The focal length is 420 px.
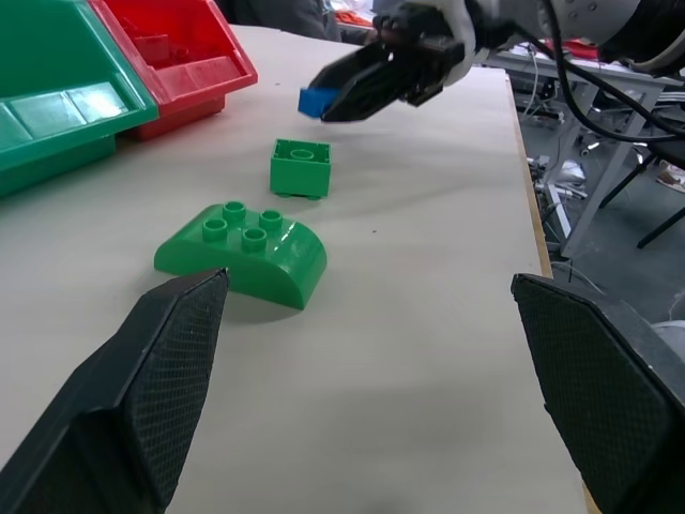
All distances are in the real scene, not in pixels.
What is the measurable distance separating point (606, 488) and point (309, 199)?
0.190m

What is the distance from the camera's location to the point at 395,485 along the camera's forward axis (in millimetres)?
106

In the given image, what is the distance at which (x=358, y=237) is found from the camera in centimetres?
20.7

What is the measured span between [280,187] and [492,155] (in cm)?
18.0

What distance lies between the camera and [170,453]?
6.8cm

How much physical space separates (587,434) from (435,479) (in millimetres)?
49

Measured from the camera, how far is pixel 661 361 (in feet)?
0.202

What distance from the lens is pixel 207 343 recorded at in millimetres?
86

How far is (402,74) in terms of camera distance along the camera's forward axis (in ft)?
0.929

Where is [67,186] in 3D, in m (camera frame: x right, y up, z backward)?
(-0.138, 0.036, -0.212)

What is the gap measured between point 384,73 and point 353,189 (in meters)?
0.090

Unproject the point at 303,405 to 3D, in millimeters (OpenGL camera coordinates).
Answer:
(-11, -43, -122)

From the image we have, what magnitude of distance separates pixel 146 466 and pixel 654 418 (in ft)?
0.240

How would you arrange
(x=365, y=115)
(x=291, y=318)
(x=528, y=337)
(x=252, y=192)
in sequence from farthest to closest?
1. (x=365, y=115)
2. (x=252, y=192)
3. (x=291, y=318)
4. (x=528, y=337)

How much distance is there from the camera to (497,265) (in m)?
0.199

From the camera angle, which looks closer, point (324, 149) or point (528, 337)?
point (528, 337)

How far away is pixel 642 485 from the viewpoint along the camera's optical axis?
0.061 m

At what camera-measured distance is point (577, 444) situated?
0.074m

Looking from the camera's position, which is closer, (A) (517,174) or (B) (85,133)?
(B) (85,133)

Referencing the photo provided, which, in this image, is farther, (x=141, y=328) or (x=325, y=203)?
(x=325, y=203)

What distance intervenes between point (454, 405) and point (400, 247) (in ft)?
0.292

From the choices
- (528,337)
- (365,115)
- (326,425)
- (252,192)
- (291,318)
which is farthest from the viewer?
(365,115)

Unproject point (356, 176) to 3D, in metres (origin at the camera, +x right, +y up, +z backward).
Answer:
(0.010, 0.051, -0.263)
